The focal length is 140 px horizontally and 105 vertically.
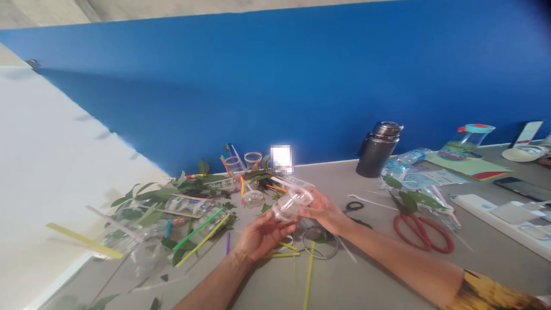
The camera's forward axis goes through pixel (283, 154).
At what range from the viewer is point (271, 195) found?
470mm

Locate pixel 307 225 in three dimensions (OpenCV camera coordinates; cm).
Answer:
(6.5, 25.4, 36.5)

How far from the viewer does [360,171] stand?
0.547 metres

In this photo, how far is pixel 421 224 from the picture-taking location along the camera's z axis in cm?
34.6

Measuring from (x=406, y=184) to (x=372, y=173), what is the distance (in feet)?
0.374

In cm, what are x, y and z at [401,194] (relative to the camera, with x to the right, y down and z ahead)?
(34.3, 15.6, 39.5)

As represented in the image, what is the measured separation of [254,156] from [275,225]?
0.295 metres

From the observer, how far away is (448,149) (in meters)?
0.560

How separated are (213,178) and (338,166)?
0.550 meters

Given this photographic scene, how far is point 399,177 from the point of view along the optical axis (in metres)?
0.454

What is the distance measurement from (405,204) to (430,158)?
0.409 m

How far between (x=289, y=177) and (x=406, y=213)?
0.351 meters

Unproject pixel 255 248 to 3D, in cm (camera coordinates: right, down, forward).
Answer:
(-5.5, 25.3, 27.4)

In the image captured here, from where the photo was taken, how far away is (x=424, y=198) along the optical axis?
14.32 inches

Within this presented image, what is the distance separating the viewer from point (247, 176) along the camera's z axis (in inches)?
19.95

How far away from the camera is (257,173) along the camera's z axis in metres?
0.509

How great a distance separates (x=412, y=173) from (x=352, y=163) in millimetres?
223

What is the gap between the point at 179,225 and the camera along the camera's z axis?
38.6 cm
